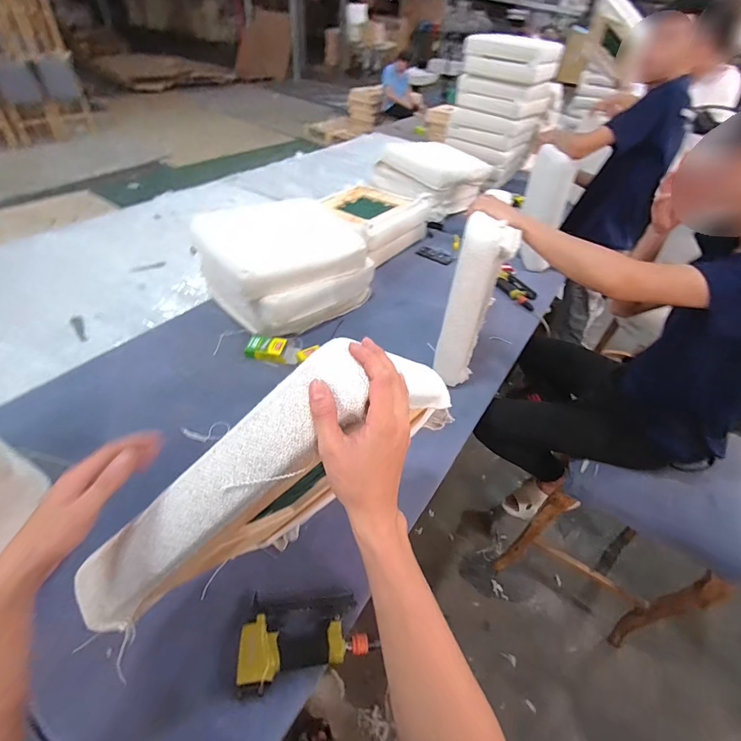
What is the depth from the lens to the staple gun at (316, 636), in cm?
64.0
